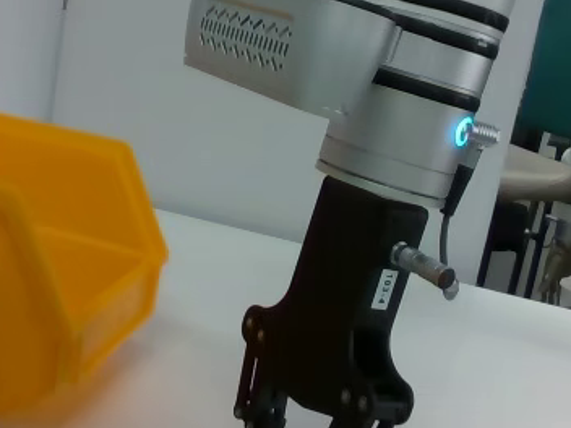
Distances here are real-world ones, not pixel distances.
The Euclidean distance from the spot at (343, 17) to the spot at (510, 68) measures four hundred ninety-eight millimetres.
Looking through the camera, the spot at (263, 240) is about eight hundred forty-four millimetres away.
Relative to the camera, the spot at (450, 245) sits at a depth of eight hundred sixty-six millimetres.
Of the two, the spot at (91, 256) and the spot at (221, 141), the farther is the spot at (221, 141).
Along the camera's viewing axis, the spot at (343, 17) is three hundred fifty-four millimetres out.
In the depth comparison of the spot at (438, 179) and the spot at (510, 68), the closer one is the spot at (438, 179).
